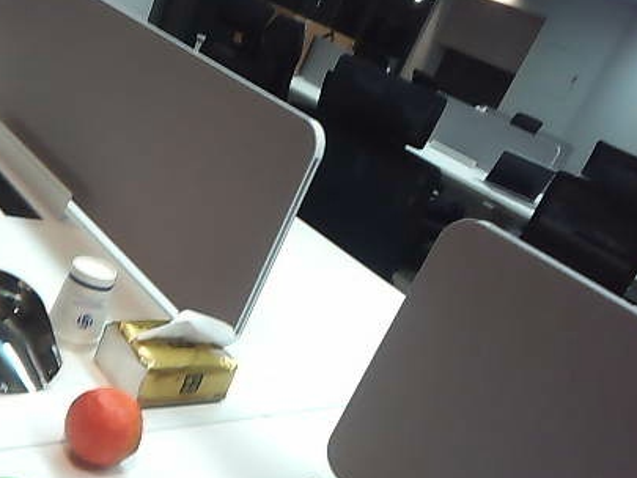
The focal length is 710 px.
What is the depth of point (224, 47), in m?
3.452
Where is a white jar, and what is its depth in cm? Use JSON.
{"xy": [77, 310], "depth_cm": 84.0}
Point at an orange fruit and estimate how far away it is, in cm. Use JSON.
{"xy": [106, 415], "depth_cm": 65.5}
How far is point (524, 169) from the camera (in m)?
3.914
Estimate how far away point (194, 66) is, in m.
0.988
